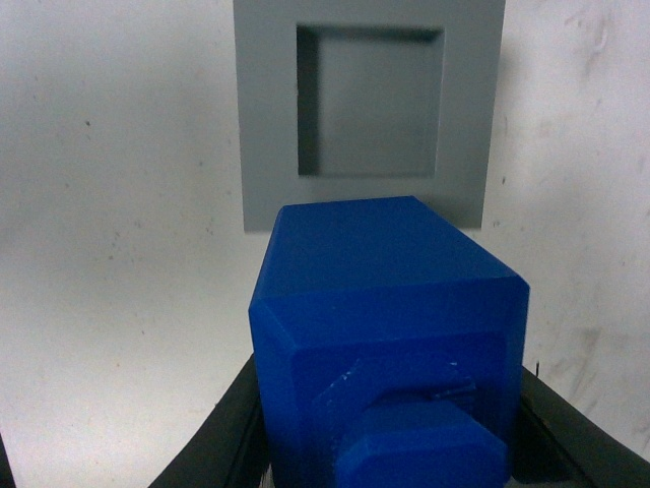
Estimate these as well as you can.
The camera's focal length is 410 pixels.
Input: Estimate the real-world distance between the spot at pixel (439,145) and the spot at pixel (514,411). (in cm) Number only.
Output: 9.7
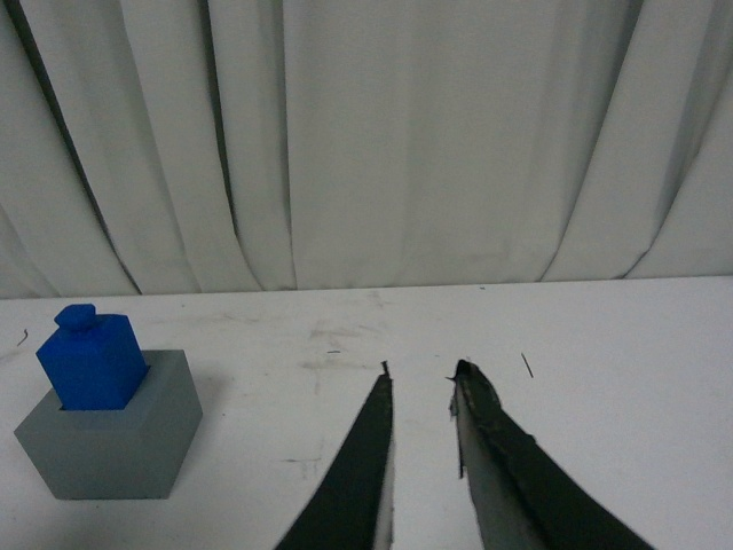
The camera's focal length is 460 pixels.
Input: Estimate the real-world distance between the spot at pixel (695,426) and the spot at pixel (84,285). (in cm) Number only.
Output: 70.3
